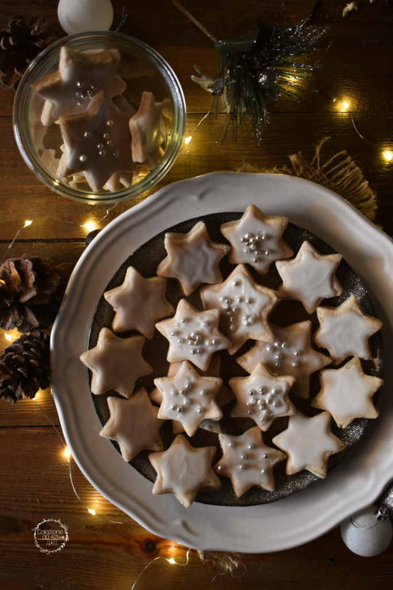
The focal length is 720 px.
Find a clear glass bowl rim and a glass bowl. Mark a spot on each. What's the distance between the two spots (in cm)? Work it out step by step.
Clear glass bowl rim: pixel (140, 53), depth ≈ 55.0 cm
Glass bowl: pixel (136, 83), depth ≈ 55.0 cm
Offset across the image ≈ 2.3 cm
Depth offset = 55.0 - 55.0 = 0.0 cm
Straight-line distance = √(offset across the image² + depth offset²) = √(2.3² + 0.0²) = 2.3 cm
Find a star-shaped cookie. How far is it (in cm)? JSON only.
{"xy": [96, 143], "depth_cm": 52.7}
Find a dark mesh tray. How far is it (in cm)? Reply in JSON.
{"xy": [230, 366], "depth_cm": 59.7}
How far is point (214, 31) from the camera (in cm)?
60.8
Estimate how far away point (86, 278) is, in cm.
59.0
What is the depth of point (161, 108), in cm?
55.2
